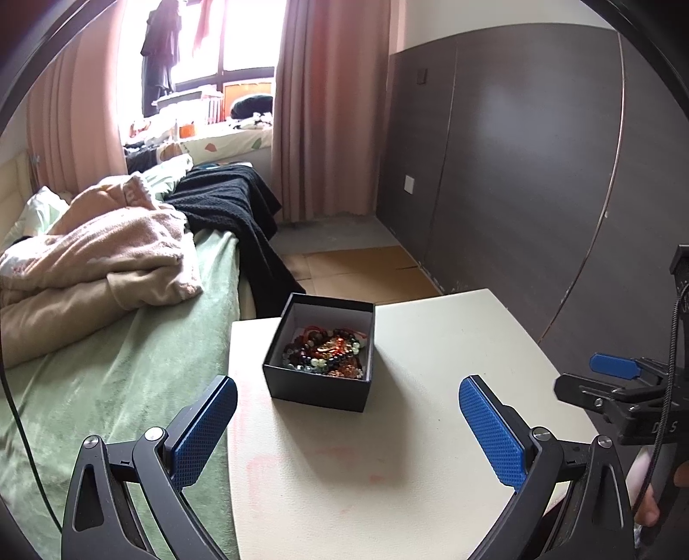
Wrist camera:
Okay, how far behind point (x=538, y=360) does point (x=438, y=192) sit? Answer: Around 760 mm deeper.
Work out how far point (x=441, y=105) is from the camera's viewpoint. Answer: Close to 879 mm.
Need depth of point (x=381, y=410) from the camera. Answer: Maybe 267 mm.
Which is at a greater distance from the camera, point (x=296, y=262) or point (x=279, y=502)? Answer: The farther one is point (x=296, y=262).
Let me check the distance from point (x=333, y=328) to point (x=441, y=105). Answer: roughly 1128 mm
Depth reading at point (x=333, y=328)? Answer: Around 335 mm.
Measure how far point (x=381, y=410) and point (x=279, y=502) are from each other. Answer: Just about 145 mm.
